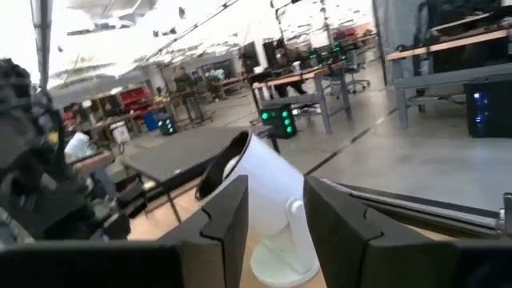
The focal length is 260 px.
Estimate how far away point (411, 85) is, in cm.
268.0
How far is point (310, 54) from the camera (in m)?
3.491
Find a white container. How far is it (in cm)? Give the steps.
Position in the image: (118, 128)
Endpoints: (117, 123), (123, 142)
Span in pixels = sqrt((123 - 117)**2 + (142 - 123)**2) = 20 px
Physical span ~ 36.2 cm
Distance = focal length * physical span / span in pixels = 260 * 36.2 / 20 = 470.6 cm
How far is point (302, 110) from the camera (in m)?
4.027
